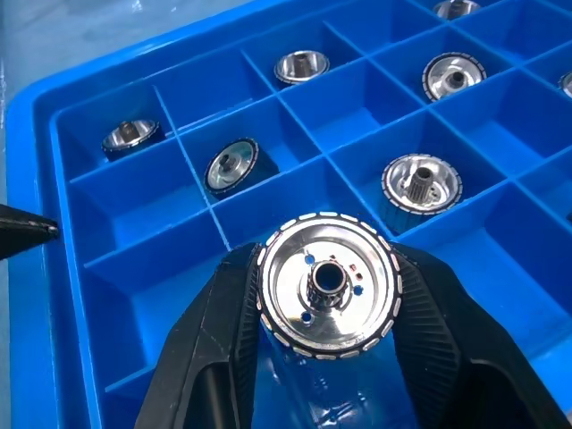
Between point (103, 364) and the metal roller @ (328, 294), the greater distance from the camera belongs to point (103, 364).
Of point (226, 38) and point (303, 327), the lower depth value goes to point (303, 327).
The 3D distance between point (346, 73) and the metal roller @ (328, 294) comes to 0.144 m.
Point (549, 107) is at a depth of 0.166 m.
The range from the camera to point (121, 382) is 0.107 m.
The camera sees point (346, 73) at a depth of 0.189 m.
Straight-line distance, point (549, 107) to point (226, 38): 0.169 m.
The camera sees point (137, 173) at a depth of 0.174 m.
